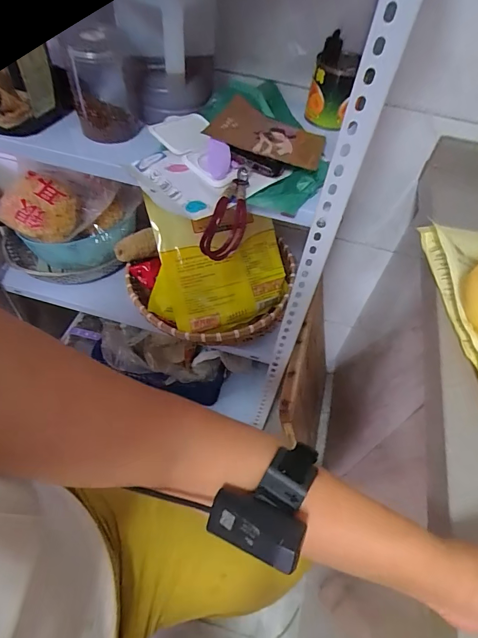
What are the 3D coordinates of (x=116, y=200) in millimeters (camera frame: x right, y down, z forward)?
(-267, -258, 831)

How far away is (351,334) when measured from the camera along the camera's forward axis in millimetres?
1117

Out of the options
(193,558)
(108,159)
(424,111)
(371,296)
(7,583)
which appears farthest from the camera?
(371,296)

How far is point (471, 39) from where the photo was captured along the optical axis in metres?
0.52

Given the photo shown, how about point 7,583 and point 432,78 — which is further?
point 432,78

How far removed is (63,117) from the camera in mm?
551

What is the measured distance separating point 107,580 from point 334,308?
850mm

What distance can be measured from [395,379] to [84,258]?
657 millimetres

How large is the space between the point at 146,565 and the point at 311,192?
522 mm

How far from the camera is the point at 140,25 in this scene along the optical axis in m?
0.49

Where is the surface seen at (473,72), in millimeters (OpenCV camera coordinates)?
(351, -368, 570)

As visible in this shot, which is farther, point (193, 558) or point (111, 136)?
point (111, 136)

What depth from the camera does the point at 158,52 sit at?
0.53m

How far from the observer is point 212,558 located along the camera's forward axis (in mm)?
484

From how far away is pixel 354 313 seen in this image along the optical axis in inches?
41.95

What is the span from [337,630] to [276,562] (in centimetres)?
83.8

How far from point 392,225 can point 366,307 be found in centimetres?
26.0

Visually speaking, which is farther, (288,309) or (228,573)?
(288,309)

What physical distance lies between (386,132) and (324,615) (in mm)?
1037

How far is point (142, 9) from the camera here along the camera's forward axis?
0.46m

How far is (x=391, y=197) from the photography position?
0.78 m

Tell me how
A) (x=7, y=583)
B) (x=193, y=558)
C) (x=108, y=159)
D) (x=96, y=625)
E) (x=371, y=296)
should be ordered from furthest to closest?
(x=371, y=296), (x=108, y=159), (x=193, y=558), (x=96, y=625), (x=7, y=583)

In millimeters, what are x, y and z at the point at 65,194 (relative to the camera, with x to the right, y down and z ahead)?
(-344, -248, 757)
